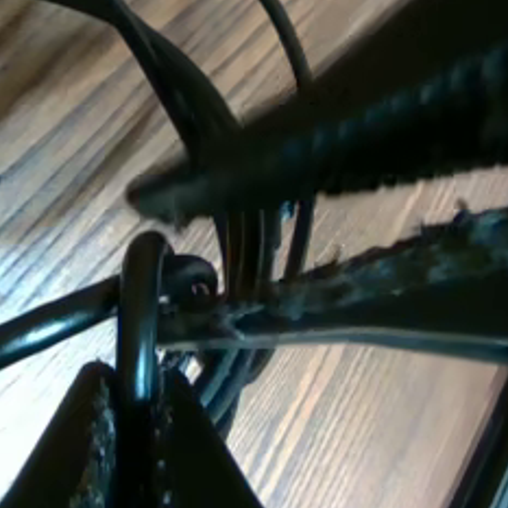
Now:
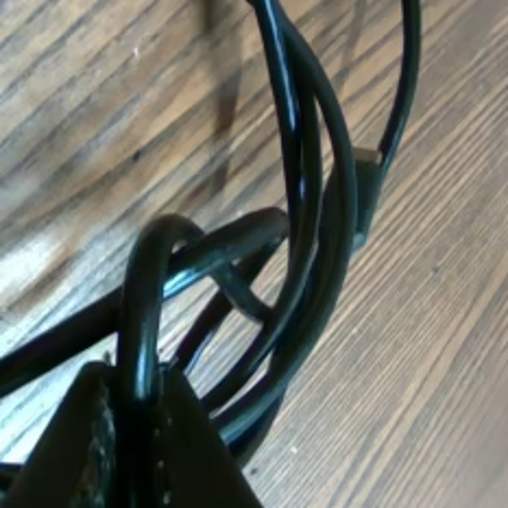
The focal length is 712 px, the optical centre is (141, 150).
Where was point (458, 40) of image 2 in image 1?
[311, 47]
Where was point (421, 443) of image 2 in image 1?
[323, 431]
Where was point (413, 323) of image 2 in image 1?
hidden
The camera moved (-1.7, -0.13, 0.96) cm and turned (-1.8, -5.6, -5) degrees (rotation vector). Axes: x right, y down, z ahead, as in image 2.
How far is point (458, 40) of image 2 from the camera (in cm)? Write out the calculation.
Same point in image 1: (311, 47)
Lens distortion: small
With the camera's turn undone = (311, 47) rotated by (1.8, 5.6, 5) degrees = (397, 40)
Shift in x = 397 − 458 = -61 px
Pixels from centre = 397 − 141 = 256 px
Depth = (focal length × move right − pixels from centre × move ahead) / shift = (712 × (-1.7) − 256 × 0.96) / (-61) = (-1210.4 − 245.76) / (-61) = -1456.16 / (-61) = 23.9 cm
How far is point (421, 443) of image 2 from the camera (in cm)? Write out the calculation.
Same point in image 1: (323, 431)
Lens distortion: small
With the camera's turn undone = (323, 431) rotated by (1.8, 5.6, 5) degrees = (371, 431)
Shift in x = 371 − 421 = -50 px
Pixels from centre = 371 − 141 = 230 px
Depth = (focal length × move right − pixels from centre × move ahead) / shift = (712 × (-1.7) − 230 × 0.96) / (-50) = (-1210.4 − 220.8) / (-50) = -1431.2 / (-50) = 28.6 cm
